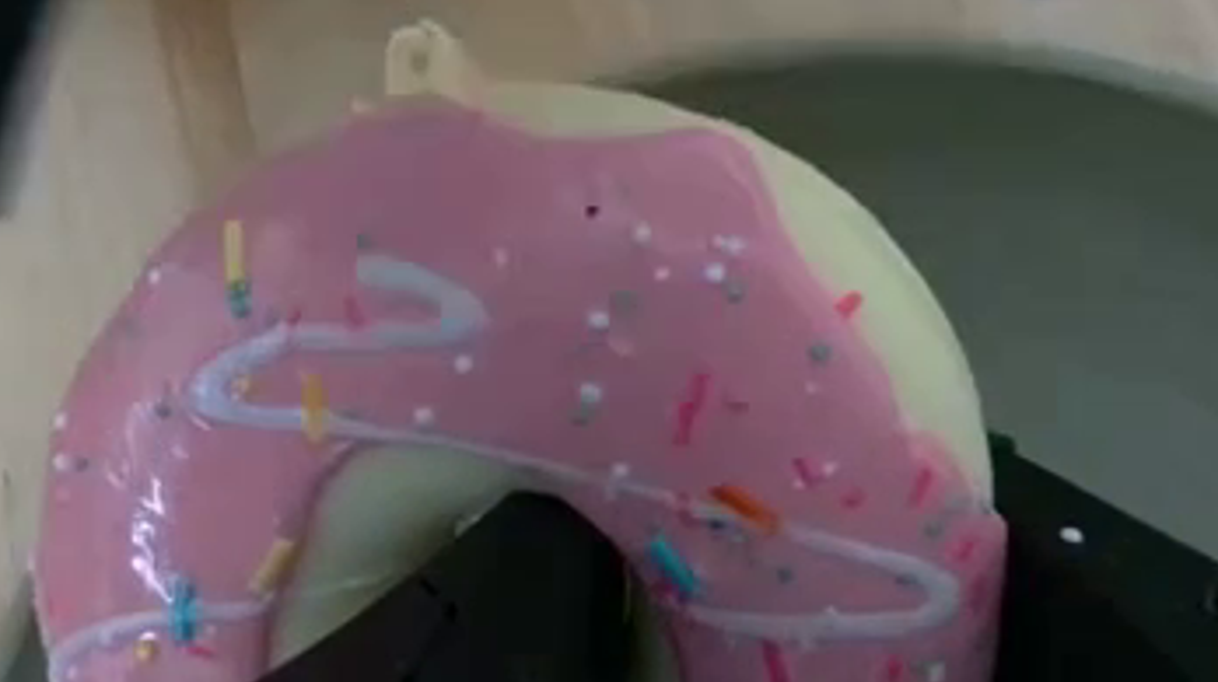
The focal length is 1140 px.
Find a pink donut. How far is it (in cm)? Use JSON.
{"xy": [666, 365], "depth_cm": 7.6}
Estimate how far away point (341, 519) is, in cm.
8.2
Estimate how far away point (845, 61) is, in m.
0.142
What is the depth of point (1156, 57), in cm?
13.7
